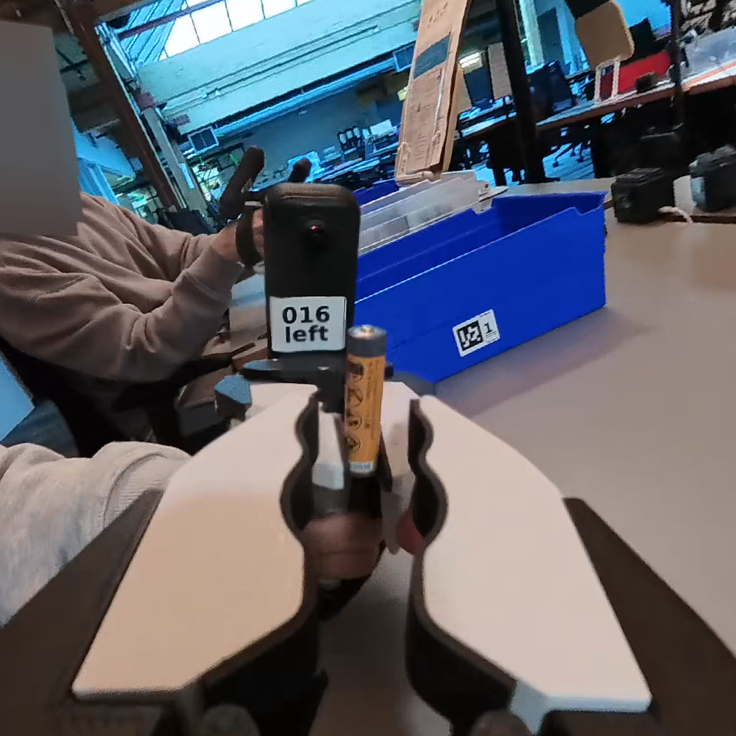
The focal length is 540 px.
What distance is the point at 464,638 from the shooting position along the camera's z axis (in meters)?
0.07

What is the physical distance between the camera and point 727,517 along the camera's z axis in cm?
25.1

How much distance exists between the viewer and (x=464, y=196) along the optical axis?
1.02m

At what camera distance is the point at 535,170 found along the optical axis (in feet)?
5.67

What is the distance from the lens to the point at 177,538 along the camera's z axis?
8.2cm

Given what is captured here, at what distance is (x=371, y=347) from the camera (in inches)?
5.02

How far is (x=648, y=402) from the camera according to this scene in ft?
1.18

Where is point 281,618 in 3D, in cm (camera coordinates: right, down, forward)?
(-1.2, 3.4, 6.9)

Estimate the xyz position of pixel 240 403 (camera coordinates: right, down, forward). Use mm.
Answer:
(-45, 14, 192)

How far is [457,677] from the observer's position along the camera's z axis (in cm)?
6.6

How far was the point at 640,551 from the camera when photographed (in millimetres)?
249
